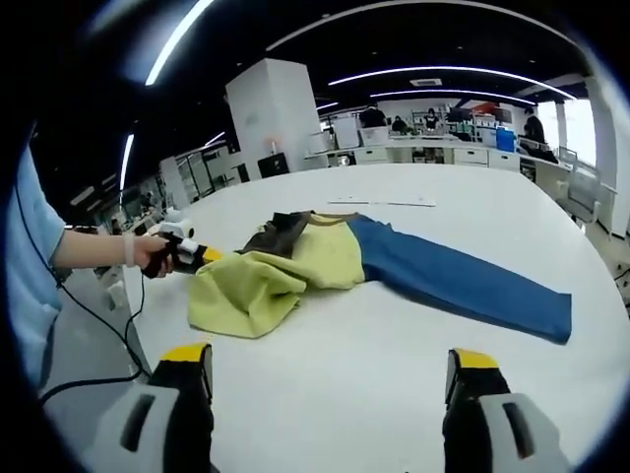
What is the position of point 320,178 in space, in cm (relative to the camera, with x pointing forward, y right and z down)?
(90.7, -2.5, -33.4)

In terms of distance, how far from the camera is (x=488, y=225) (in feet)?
1.017

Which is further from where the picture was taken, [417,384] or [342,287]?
[342,287]

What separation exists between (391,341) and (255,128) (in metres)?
3.152

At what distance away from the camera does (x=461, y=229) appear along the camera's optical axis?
32.1 centimetres

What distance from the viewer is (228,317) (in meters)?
0.248

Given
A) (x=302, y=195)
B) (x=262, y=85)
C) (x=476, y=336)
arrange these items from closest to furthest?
(x=476, y=336) → (x=302, y=195) → (x=262, y=85)

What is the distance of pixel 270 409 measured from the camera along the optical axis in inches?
5.58

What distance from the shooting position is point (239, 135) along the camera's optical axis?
2.720 metres

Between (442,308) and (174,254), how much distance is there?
429 millimetres

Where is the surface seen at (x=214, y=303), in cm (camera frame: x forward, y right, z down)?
(27.0, -16.6, 7.5)

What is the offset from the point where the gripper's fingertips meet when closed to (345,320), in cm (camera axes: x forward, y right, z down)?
(9.3, 1.0, 2.1)

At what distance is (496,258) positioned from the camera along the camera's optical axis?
233 millimetres

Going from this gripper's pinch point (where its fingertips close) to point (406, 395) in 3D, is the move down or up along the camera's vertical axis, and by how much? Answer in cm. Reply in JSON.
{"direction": "down", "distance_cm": 6.3}

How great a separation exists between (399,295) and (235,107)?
11.659 feet

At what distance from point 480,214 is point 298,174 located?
1.024m

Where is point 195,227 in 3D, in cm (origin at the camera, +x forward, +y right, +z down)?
(74.3, -54.6, -10.5)

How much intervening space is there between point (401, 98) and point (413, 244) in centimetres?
614.0

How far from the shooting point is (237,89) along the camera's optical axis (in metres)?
2.238

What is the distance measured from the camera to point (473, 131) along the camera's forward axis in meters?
3.202

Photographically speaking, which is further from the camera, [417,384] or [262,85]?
[262,85]

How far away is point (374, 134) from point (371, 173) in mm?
1592

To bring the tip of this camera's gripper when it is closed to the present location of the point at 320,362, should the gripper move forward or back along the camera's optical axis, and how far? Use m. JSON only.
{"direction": "forward", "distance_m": 0.053}

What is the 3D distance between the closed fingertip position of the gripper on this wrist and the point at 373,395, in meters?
0.071

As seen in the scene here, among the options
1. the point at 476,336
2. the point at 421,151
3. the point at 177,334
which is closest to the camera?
the point at 476,336

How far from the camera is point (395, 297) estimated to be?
0.234 meters

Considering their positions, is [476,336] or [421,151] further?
[421,151]
